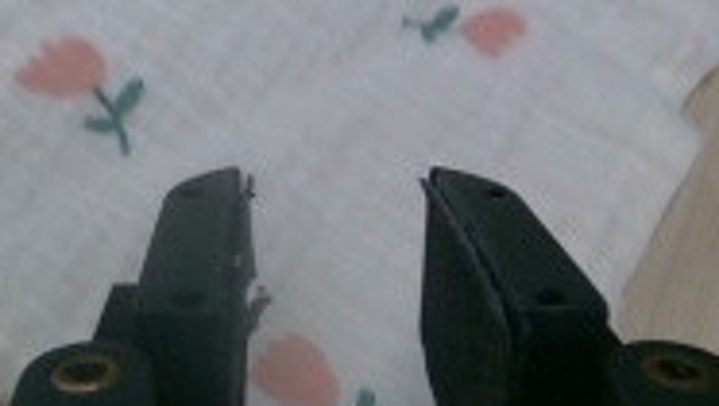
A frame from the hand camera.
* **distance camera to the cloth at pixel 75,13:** 0.17 meters
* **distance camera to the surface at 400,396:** 0.15 meters
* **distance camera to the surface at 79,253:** 0.14 meters
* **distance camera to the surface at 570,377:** 0.08 meters
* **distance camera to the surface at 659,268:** 0.18 meters
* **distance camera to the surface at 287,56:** 0.18 meters
